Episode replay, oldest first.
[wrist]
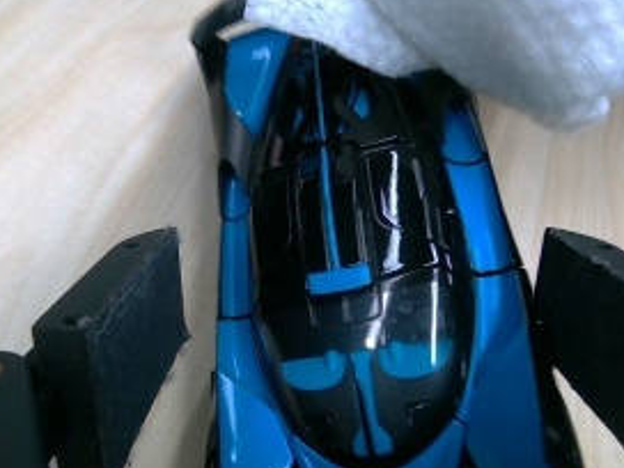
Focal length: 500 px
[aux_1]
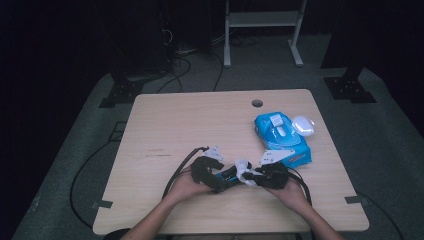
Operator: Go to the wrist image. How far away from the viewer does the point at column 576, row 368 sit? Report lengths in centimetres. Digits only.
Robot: 7.9
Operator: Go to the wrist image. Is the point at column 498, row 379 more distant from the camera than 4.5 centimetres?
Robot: Yes.
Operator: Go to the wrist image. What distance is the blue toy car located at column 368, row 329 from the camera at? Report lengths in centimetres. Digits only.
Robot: 8.1
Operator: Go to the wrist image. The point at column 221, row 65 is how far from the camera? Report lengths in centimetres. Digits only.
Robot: 10.4
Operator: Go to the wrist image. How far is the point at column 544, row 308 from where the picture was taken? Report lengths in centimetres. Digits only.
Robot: 8.7
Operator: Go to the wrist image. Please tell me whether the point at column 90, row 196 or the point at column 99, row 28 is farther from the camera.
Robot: point at column 99, row 28
